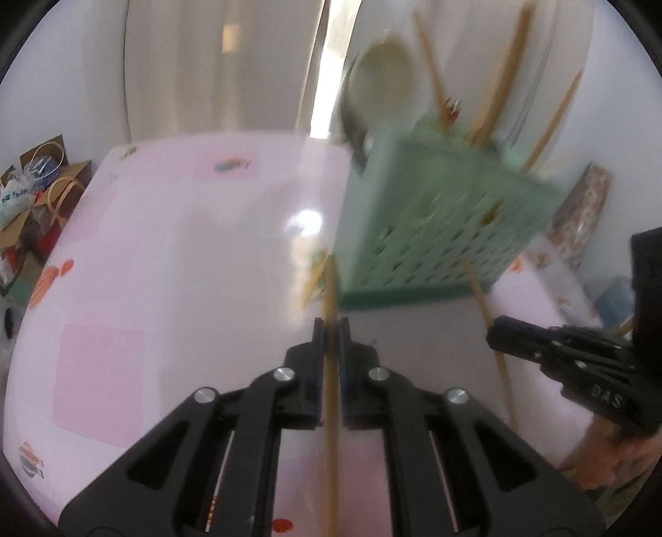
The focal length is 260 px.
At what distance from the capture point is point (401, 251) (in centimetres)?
15.2

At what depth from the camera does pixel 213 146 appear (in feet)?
1.155

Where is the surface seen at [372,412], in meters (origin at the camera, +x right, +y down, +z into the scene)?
(0.013, 0.047, 0.069)

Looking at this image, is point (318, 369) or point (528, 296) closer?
point (318, 369)

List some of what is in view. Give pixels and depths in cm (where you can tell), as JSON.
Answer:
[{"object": "patterned box", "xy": [579, 215]}, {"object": "wooden spoon", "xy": [385, 74], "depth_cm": 10.3}, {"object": "pink table", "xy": [173, 256], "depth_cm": 20.0}, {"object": "wooden chopstick", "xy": [331, 392]}, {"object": "green perforated basket", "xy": [438, 231], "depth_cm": 14.2}]

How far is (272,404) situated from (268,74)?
41.81 inches

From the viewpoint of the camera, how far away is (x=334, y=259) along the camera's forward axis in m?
0.211

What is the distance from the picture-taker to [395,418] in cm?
6.1

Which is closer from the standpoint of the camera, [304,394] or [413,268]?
[304,394]

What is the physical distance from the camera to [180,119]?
81.6 centimetres

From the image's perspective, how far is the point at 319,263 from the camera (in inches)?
8.96

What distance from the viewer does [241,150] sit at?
0.353m

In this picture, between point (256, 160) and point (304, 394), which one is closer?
point (304, 394)

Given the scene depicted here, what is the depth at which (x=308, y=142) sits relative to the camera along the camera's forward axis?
408 millimetres

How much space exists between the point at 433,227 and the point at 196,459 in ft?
0.501

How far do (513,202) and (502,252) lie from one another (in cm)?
6.0

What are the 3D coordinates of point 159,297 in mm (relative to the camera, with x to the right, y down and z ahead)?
(-141, 27, 171)

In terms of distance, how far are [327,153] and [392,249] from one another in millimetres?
296
